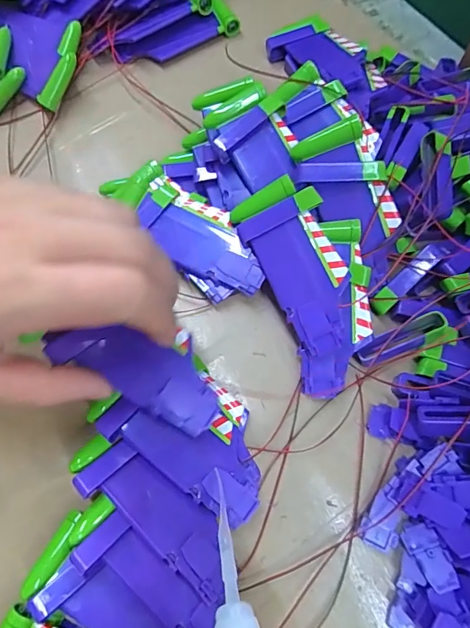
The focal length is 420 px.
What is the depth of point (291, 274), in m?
0.209
